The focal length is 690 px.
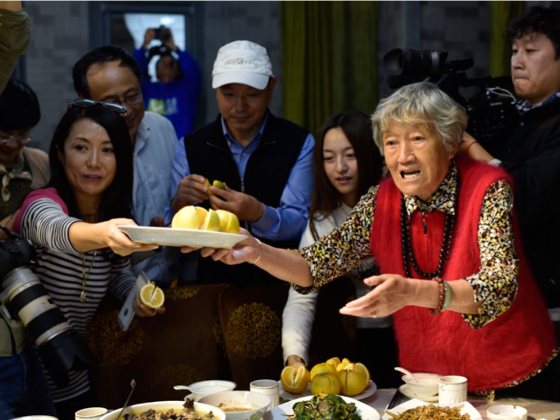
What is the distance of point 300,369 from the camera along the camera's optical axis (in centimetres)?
182

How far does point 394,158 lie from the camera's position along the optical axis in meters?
1.89

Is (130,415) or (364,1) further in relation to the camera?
(364,1)

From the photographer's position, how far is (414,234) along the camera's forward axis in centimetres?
196

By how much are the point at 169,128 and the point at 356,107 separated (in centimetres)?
237

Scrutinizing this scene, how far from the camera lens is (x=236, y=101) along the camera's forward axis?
2703 millimetres

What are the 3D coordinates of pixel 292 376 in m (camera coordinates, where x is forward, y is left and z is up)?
(1.81, -0.03, -0.44)

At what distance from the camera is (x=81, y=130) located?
216cm

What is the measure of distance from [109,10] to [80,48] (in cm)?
35

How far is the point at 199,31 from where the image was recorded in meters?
4.97

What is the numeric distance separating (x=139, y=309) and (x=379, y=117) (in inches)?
38.4

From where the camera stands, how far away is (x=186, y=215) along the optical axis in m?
1.60

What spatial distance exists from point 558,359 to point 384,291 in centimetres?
81

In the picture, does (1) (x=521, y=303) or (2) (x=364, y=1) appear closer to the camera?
(1) (x=521, y=303)

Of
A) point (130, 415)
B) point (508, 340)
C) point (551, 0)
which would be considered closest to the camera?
point (130, 415)

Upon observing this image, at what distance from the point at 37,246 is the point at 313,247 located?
0.81 meters

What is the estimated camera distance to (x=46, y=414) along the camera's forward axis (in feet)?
6.09

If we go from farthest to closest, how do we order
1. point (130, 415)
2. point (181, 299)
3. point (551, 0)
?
point (551, 0)
point (181, 299)
point (130, 415)

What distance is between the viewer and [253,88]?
2.72m

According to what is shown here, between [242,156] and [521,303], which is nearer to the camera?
[521,303]

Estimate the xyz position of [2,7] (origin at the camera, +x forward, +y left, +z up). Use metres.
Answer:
(1.59, 0.64, 0.47)

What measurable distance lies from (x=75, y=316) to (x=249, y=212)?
67 centimetres

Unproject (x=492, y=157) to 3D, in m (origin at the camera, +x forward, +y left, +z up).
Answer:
(2.28, -0.70, 0.17)
